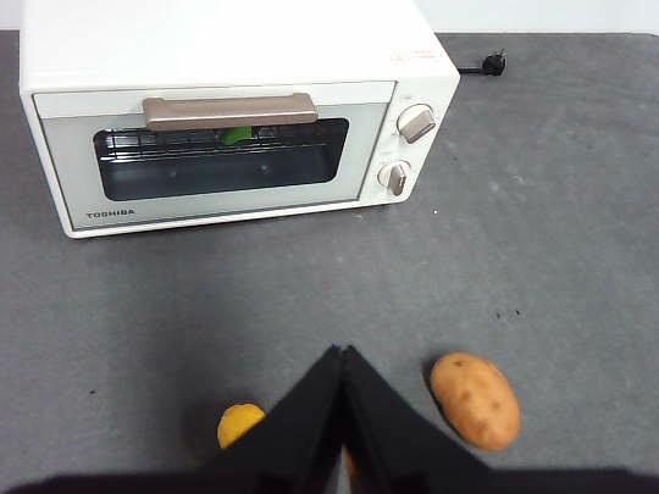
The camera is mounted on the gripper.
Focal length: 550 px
**Is point (500, 431) or is point (242, 260) the farther one from the camera?
(A) point (500, 431)
(B) point (242, 260)**
(B) point (242, 260)

**Okay, point (367, 43) versus point (554, 255): which one's closer to the camera?
(A) point (554, 255)
(B) point (367, 43)**
(B) point (367, 43)

**Distance from point (554, 255) to point (165, 414)?
(A) 1.967 metres
(B) 4.002 metres
(C) 0.967 metres
(D) 0.476 metres**
(D) 0.476 metres

**So how far away from us is point (153, 114) in this picture?
(A) 1.769 metres
(B) 0.861 metres
(C) 0.419 metres**
(C) 0.419 metres

**Can you measure point (242, 260) to point (374, 423)?
(A) 0.051 metres
(B) 0.236 metres
(C) 0.507 metres
(D) 0.110 metres**
(C) 0.507 metres

**How much distance separates the camera from point (374, 423)?
(A) 0.151 metres
(B) 0.091 metres
(C) 0.249 metres
(D) 0.413 metres**
(B) 0.091 metres

**What depth would a depth sensor at the camera report for point (165, 414)?
(A) 0.244 metres
(B) 0.063 metres
(C) 0.124 metres
(D) 0.480 metres**
(D) 0.480 metres

**Between point (153, 114) and point (500, 431), how far is it?
(A) 0.381 metres
(B) 0.111 metres
(C) 0.205 metres**
(A) 0.381 metres

